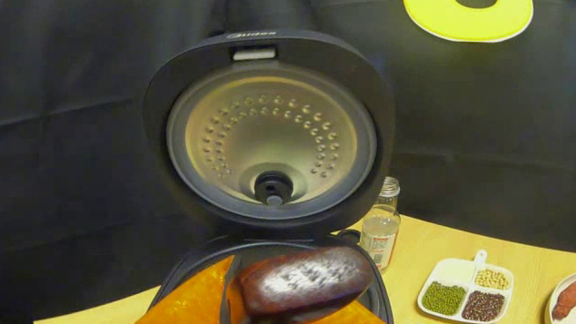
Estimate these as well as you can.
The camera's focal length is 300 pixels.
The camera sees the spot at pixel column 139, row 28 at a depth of 62.6 centimeters.
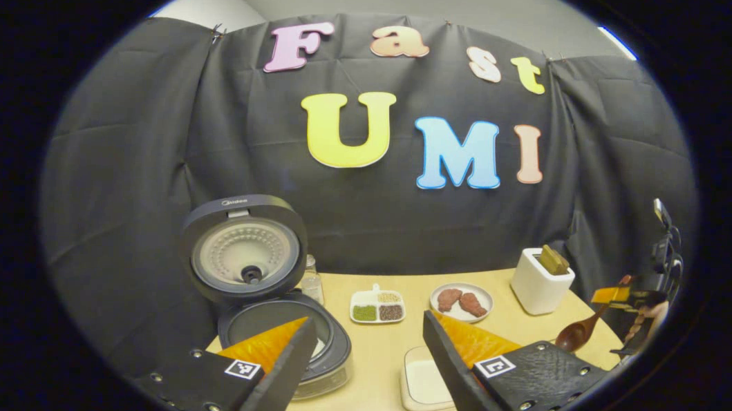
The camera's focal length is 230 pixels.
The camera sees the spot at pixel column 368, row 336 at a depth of 50.3 centimeters.
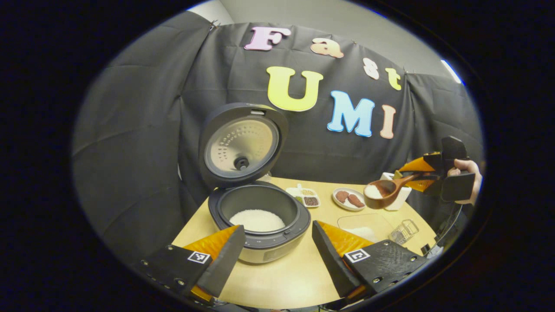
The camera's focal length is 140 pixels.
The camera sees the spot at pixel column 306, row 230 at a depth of 29.2 centimeters.
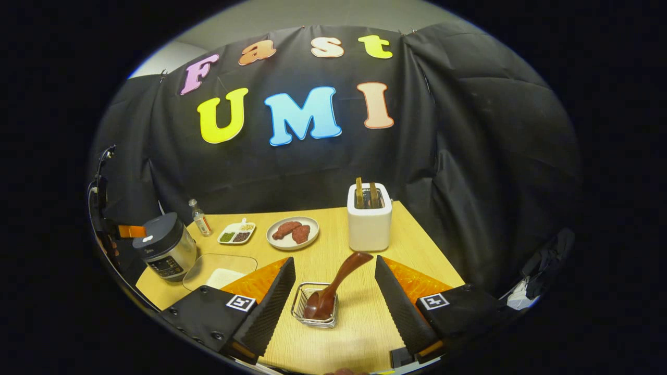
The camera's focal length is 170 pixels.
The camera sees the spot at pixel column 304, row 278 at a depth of 38.5 centimeters.
